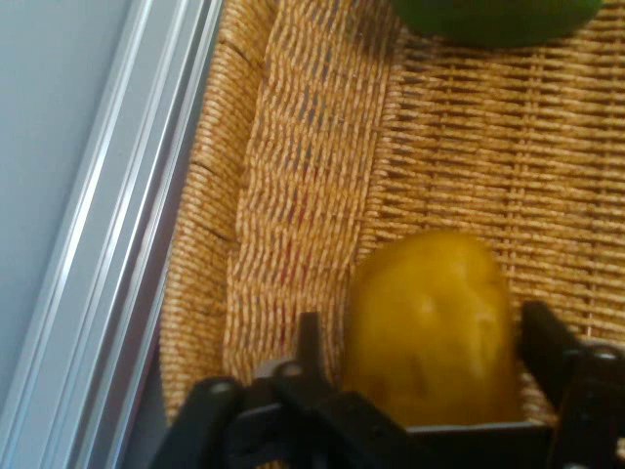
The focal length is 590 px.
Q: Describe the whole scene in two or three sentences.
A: A black gripper reaches in from the bottom of the view, around a glossy, dark yellow object that looks like a pepper. It is in a tan woven basket, with part of a smooth green object visible at the top edge. A silvery, ridged metal strip and a plain grey surface run along the left side.
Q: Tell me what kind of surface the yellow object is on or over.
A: It is in a tan, woven wicker-style basket.
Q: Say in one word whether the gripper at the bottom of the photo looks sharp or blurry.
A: Blurry
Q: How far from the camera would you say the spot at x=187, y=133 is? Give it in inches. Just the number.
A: 11.7
